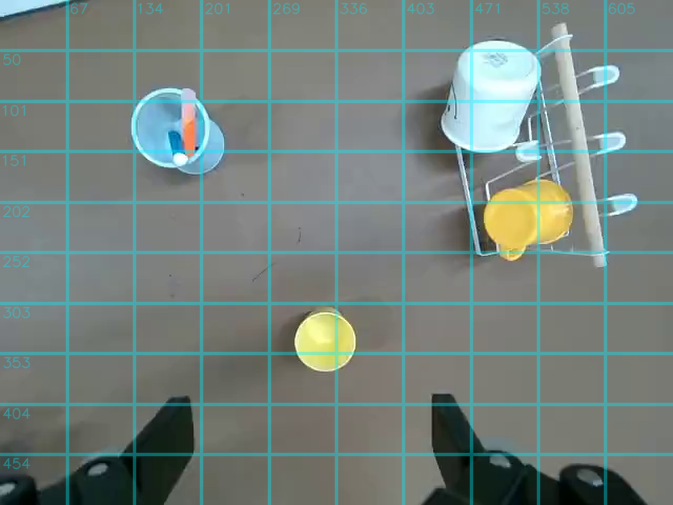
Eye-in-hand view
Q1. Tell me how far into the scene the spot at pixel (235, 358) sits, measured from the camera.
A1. 0.592 metres

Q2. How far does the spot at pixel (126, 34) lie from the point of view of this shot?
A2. 0.553 metres

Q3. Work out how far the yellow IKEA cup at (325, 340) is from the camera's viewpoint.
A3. 0.585 metres

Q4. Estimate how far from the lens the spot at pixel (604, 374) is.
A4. 0.607 metres

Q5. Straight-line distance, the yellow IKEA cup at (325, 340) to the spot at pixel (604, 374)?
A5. 0.422 metres

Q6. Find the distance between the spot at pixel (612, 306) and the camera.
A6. 0.599 metres

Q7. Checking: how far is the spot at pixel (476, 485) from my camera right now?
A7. 0.087 metres

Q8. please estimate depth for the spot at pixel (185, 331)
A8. 0.587 metres

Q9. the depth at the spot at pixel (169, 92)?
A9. 0.463 metres

